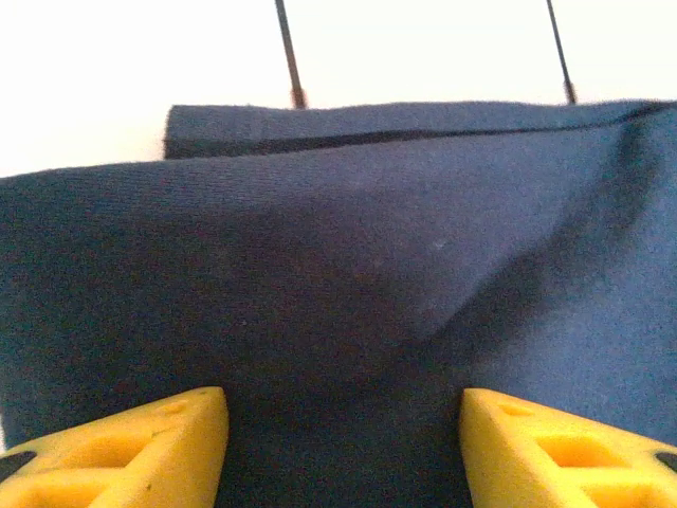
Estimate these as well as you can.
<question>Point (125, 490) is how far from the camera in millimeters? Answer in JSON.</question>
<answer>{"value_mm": 55}</answer>
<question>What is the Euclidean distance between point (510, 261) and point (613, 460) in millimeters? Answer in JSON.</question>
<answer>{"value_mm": 59}</answer>
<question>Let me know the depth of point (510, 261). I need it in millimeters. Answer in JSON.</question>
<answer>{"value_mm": 116}</answer>
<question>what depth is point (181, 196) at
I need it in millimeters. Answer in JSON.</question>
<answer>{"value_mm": 92}</answer>
